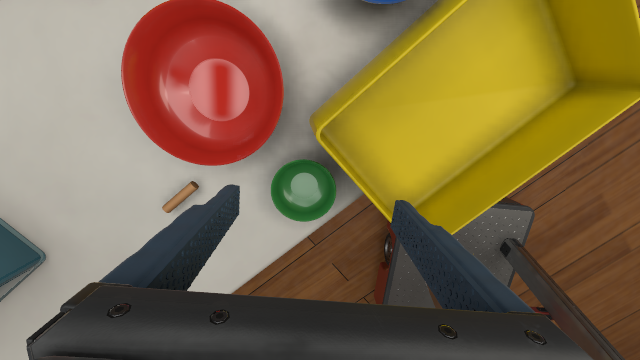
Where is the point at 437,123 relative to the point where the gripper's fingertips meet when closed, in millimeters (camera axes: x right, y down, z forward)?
(166, -100, 160)

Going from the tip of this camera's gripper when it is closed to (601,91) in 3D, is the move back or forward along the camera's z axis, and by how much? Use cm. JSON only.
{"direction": "forward", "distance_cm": 12.5}

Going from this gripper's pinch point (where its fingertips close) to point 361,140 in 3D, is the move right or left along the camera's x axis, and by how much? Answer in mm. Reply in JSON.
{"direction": "right", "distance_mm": 59}

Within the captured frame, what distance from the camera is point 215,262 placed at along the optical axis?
1.396ft

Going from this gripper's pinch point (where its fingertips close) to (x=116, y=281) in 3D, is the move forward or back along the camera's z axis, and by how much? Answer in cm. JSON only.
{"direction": "back", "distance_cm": 11.9}

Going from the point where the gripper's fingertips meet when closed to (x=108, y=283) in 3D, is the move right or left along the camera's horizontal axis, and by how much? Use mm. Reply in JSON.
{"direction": "left", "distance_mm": 66}

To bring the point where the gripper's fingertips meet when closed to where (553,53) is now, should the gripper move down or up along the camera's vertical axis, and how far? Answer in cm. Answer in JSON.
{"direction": "up", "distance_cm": 19.0}

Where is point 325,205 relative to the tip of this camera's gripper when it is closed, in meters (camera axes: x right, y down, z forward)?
(0.010, 0.015, 0.170)

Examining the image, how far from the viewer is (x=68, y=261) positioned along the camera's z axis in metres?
0.417

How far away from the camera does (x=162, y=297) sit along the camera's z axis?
69 millimetres

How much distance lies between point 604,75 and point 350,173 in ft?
1.130

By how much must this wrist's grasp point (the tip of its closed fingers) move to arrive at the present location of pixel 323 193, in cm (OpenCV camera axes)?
(0.7, -0.1, 18.0)

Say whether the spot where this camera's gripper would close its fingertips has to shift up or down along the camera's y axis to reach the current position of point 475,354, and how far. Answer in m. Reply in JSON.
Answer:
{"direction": "down", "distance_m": 0.020}

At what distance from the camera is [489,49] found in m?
0.338

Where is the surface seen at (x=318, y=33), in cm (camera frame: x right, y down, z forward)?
(-0.2, -18.9, 33.9)

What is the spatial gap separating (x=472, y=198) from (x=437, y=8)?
0.233 metres

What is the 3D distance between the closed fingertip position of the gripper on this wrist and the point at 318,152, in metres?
0.184

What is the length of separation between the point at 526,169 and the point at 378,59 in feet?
0.750

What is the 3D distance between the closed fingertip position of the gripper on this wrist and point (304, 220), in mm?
169

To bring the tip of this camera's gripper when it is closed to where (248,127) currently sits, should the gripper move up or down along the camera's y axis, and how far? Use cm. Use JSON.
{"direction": "up", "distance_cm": 9.2}
